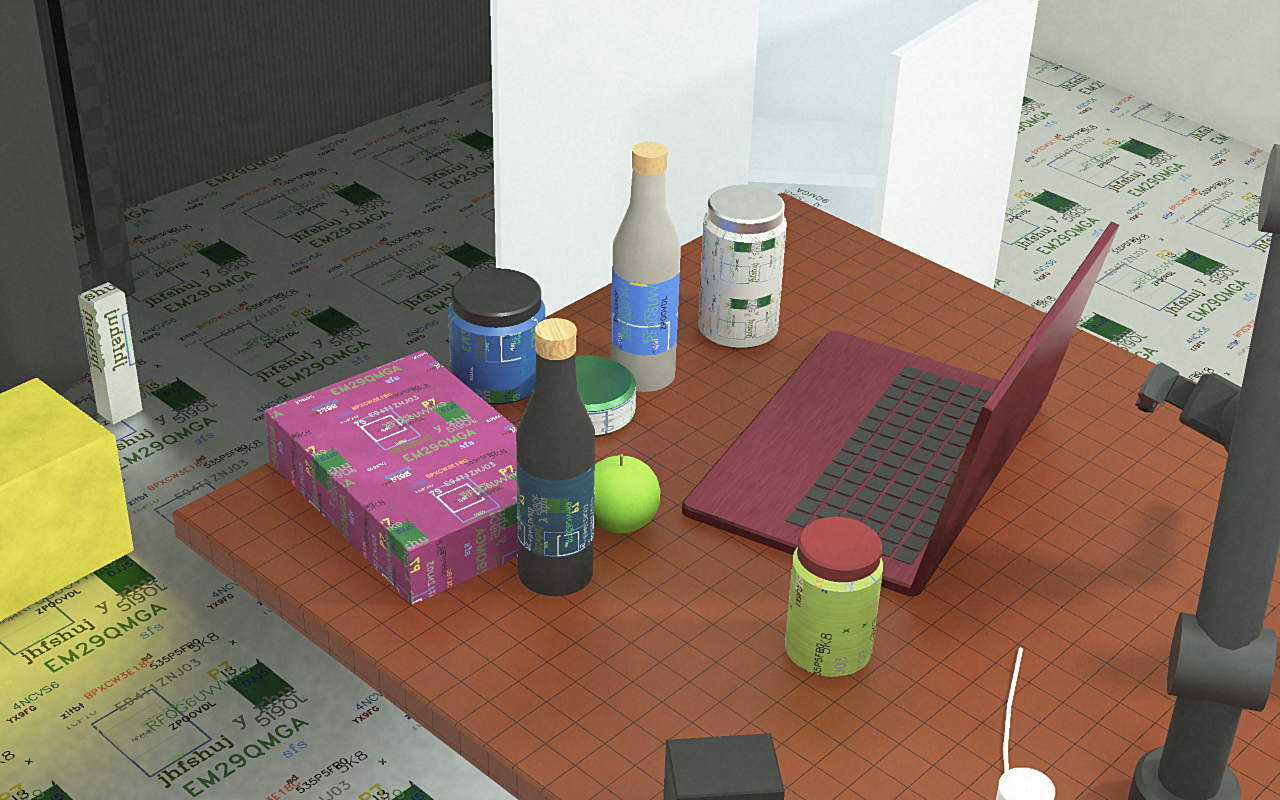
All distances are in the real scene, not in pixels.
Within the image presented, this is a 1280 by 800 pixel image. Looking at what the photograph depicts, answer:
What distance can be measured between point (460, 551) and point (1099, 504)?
54.4cm

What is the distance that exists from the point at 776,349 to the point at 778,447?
17.2cm

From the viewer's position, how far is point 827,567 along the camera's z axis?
1369 mm

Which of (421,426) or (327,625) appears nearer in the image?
(327,625)

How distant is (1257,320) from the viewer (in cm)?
118.3

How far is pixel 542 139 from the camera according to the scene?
8.100 ft

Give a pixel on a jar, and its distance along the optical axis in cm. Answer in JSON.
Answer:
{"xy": [742, 266], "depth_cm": 173.4}

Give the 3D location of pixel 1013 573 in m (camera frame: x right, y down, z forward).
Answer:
(0.301, 0.140, 1.536)

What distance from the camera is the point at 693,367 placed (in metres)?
1.766

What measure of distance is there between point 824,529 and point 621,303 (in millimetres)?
370

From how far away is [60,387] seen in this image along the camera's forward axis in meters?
3.076

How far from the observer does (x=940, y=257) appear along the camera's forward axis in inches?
93.97

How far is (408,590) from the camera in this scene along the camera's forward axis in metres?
1.480

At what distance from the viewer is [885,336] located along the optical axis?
181.7 cm

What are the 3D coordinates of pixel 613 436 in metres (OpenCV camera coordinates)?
(-0.023, 0.032, 1.674)

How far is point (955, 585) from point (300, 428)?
0.551 m

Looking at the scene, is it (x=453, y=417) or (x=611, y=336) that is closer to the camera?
(x=453, y=417)

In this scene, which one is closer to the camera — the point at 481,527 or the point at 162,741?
the point at 481,527
